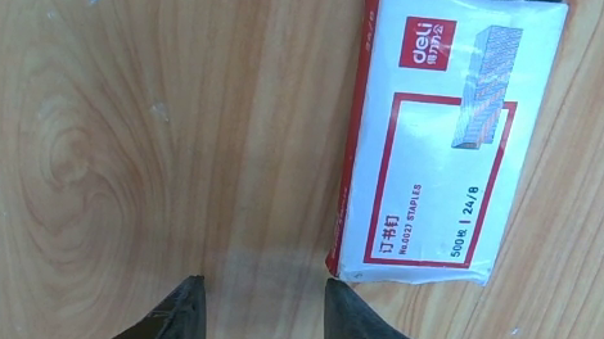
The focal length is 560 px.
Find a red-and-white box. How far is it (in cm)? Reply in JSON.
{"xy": [456, 52], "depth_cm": 11.3}
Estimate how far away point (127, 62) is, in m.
0.12
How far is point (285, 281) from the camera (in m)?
0.15
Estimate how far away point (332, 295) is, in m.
0.13
